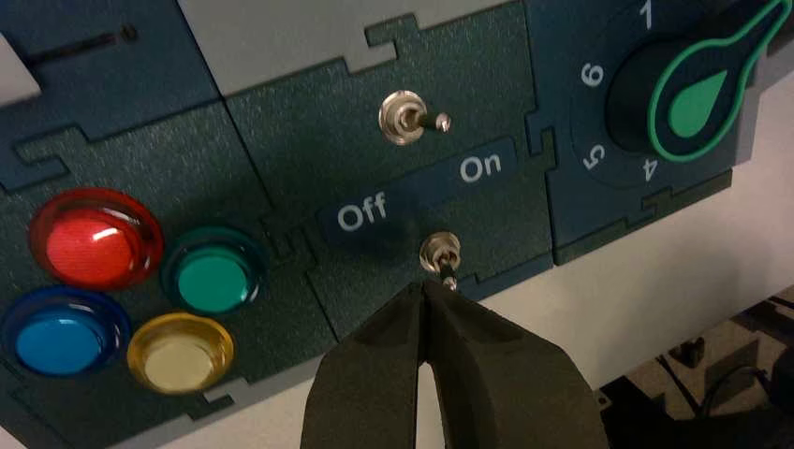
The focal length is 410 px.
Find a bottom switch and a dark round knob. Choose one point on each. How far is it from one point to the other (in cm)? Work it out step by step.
Bottom switch: pixel (441, 253), depth ≈ 15.4 cm
Dark round knob: pixel (687, 108), depth ≈ 14.2 cm
Difference in the image plane ≈ 10.1 cm
Depth difference = 15.4 − 14.2 = 1.2 cm
Total distance = √(difference in the image plane² + depth difference²) = √(10.1² + 1.2²) = 10.2 cm
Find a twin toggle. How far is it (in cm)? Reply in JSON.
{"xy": [404, 117], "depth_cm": 13.1}
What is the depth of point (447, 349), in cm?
10.4
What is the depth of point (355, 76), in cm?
12.5
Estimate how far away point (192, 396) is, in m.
0.151
